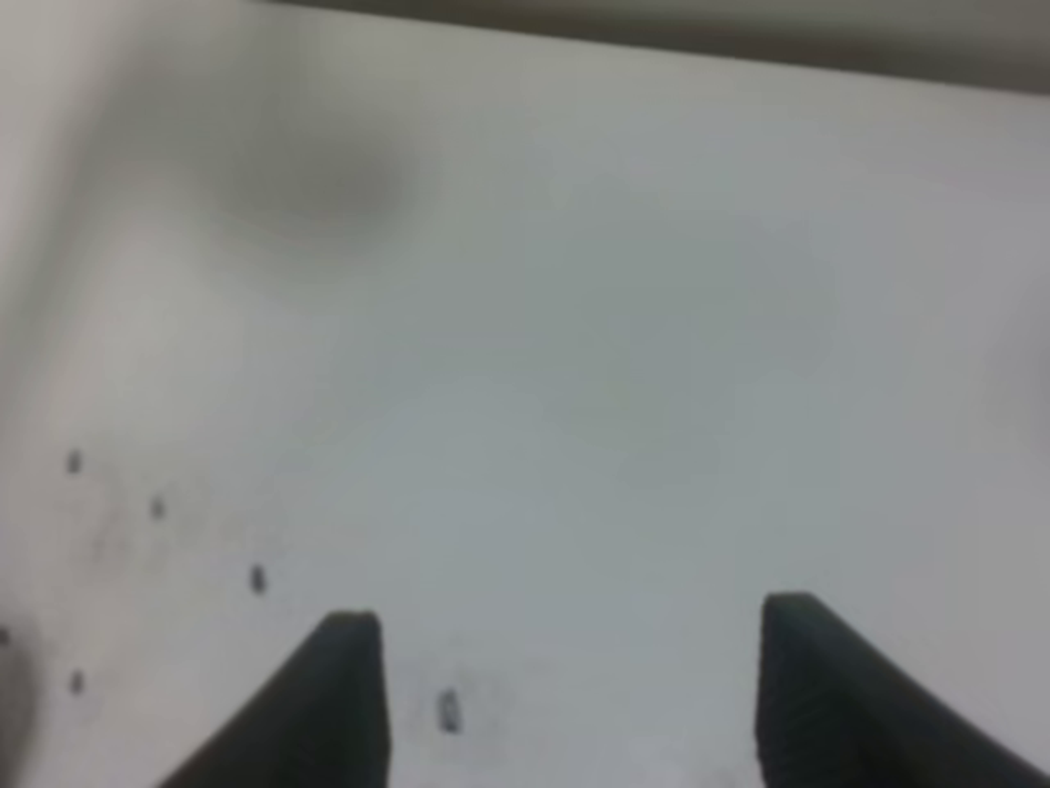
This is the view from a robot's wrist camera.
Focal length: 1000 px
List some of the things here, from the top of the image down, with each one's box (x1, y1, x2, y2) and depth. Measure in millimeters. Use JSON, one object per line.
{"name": "small black speck", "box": [249, 565, 267, 596], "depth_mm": 361}
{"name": "small black speck", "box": [438, 690, 463, 735], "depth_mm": 297}

